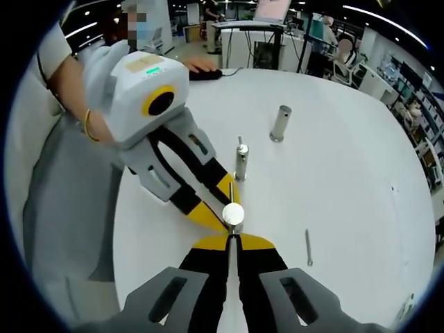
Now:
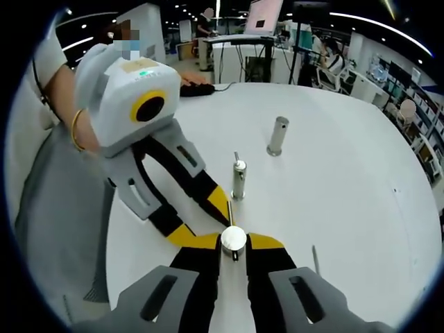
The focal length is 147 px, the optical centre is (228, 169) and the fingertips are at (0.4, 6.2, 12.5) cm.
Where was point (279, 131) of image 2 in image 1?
[282, 119]
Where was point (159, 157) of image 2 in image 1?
[171, 145]
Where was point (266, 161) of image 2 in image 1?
[268, 145]
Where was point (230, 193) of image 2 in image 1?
[233, 174]
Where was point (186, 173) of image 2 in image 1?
[197, 161]
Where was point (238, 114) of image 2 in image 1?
[245, 99]
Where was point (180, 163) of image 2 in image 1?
[191, 151]
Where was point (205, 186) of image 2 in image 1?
[215, 174]
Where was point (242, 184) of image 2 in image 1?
[244, 166]
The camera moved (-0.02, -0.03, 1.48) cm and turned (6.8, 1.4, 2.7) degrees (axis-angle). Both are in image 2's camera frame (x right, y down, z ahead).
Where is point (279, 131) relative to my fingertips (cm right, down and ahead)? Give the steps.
In image 1: (282, 119)
Lens distortion: small
Without the rotation = (282, 119) rotated by (-6.8, -1.4, -2.7) degrees = (274, 136)
Disparity in x = 274 − 279 = -5 px, too small to triangulate
Depth by eye ≈ 19.6 cm
Right of the camera ≈ 7.2 cm
Down from the camera ≈ -5.5 cm
From the fingertips = (right, down, depth) − fingertips = (7.2, -5.5, 19.6) − (0.4, 6.2, 12.5) = (6.8, -11.7, 7.1) cm
Between the fingers? no
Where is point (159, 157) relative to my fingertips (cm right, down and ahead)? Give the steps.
In image 1: (171, 145)
Lens distortion: small
Without the rotation = (171, 145) rotated by (-6.8, -1.4, -2.7) degrees = (167, 165)
Disparity in x = 167 − 159 = 8 px, too small to triangulate
Depth by eye ≈ 13.4 cm
Right of the camera ≈ -6.9 cm
Down from the camera ≈ -1.2 cm
From the fingertips = (right, down, depth) − fingertips = (-6.9, -1.2, 13.4) − (0.4, 6.2, 12.5) = (-7.3, -7.4, 0.9) cm
Between the fingers? no
